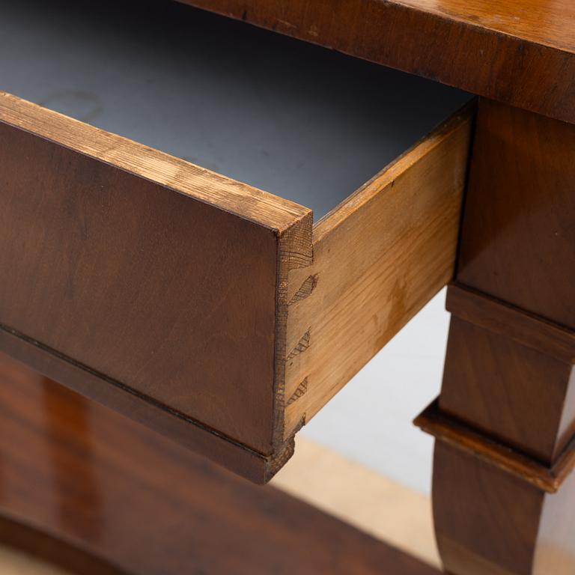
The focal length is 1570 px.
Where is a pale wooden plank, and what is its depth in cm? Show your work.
Pixel: (374, 267)
Endpoints: (284, 431), (471, 110)
Apparent span = sqrt((471 - 284)**2 + (431 - 110)**2) = 371 px
Real span ~ 18.0 cm
Depth = focal length * real span / apparent span = 1570 * 18.0 / 371 = 76.2 cm
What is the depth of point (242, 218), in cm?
68.9
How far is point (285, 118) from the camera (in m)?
0.842
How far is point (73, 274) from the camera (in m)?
0.753
